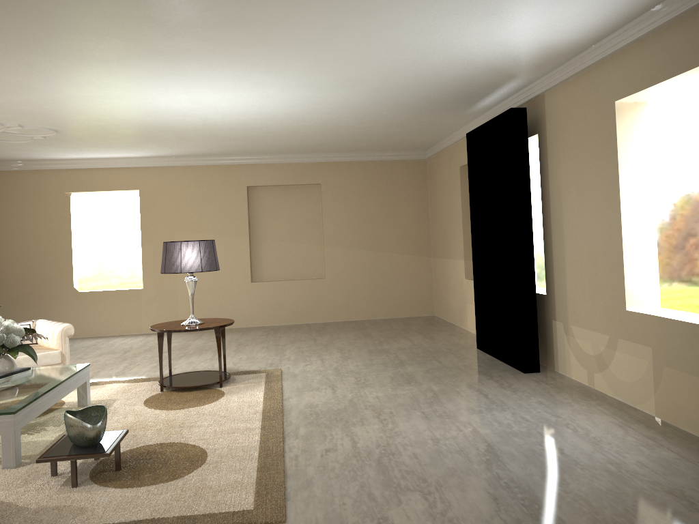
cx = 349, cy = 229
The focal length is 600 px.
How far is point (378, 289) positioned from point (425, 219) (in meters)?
1.21

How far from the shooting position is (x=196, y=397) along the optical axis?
4516mm

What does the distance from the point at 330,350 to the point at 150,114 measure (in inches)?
115

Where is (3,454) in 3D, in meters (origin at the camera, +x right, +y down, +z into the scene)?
(-1.82, 1.18, 3.19)

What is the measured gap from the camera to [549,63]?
4446 millimetres

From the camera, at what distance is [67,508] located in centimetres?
266

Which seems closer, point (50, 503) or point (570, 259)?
point (50, 503)

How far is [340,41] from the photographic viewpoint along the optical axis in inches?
147

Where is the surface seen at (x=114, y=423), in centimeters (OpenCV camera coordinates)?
(-154, 127, 396)

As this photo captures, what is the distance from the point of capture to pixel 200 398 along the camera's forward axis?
4.49m

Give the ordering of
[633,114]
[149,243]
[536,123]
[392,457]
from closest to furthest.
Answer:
[392,457] < [633,114] < [536,123] < [149,243]

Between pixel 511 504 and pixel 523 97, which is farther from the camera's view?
pixel 523 97

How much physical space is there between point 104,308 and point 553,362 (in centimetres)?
588

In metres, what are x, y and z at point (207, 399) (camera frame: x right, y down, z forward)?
(-1.04, 1.25, 4.44)

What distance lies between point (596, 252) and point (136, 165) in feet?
20.2

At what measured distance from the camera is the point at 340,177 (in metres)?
8.51

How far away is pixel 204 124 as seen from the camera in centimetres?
610

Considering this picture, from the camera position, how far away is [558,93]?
463 centimetres

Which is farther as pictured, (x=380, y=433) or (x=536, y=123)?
(x=536, y=123)

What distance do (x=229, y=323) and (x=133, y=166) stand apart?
413 cm

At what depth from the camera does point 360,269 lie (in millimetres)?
8519

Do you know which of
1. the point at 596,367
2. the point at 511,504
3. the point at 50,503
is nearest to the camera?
the point at 511,504

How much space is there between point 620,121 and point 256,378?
3.40 metres
